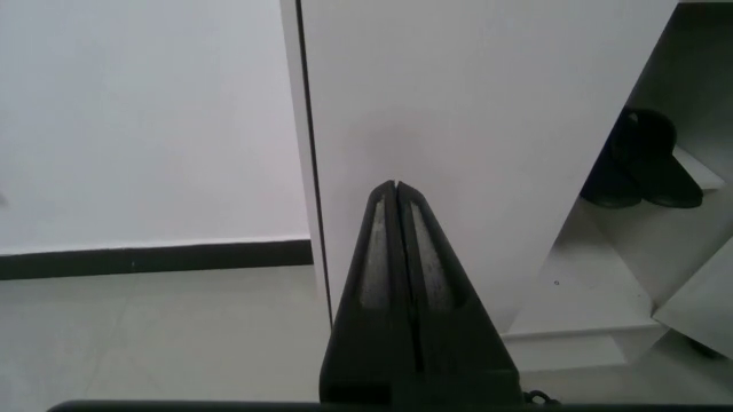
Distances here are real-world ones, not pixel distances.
The vector from the spot at (259,199) to the spot at (585,317) has a length of 52.6 centimetres.
The vector from the spot at (214,248) to the spot at (638,222) has a length of 69.6 centimetres.
The vector from the spot at (53,90) to the spot at (616,345) has a length of 91.0 centimetres.
The z-distance from the camera to the spot at (638,222) is 55.1 centimetres.
The spot at (385,36) is at a depth of 21.9 centimetres.
